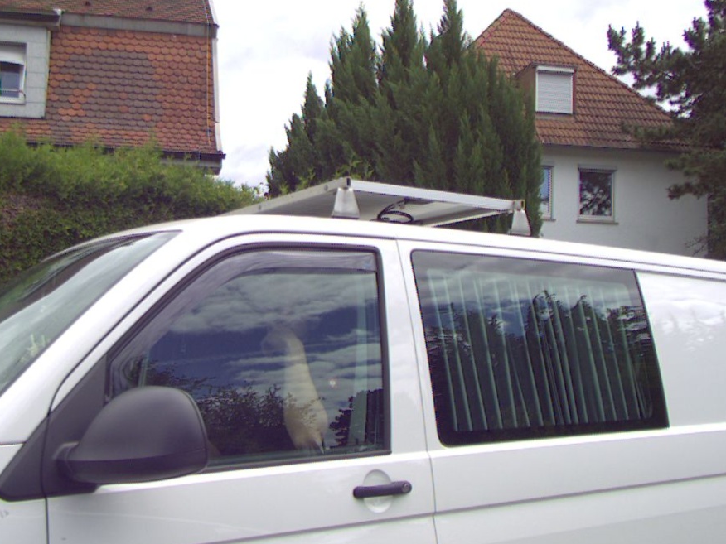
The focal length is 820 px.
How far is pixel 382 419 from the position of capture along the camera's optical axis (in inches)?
91.0

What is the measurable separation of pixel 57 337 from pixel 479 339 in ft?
4.73

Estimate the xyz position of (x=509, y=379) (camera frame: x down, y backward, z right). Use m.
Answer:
(0.34, -2.78, 0.47)

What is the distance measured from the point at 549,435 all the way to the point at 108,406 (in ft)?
5.03

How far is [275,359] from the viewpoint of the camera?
7.68 feet

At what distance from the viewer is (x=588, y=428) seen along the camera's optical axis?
284 centimetres

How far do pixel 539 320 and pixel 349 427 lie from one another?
3.02ft

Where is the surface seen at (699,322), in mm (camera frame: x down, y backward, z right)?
(205, -3497, 1305)

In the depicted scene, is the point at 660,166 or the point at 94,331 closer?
the point at 94,331

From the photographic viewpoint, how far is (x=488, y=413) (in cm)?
266

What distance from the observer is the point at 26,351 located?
1719 mm

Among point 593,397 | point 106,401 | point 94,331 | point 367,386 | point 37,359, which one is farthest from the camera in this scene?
point 593,397

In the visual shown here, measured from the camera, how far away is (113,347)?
6.13 ft

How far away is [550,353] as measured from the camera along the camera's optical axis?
116 inches

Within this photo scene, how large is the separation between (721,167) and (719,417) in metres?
19.9

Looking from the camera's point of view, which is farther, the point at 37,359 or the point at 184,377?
the point at 184,377

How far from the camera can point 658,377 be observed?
10.6ft

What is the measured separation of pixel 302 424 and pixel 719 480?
6.06 ft

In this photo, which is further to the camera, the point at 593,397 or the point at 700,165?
the point at 700,165

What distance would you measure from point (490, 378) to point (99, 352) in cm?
131

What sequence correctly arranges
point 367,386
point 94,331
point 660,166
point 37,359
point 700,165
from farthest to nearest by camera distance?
point 660,166
point 700,165
point 367,386
point 94,331
point 37,359

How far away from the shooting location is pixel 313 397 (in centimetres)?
242

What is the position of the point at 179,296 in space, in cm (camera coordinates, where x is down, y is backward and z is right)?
(6, -205, -47)
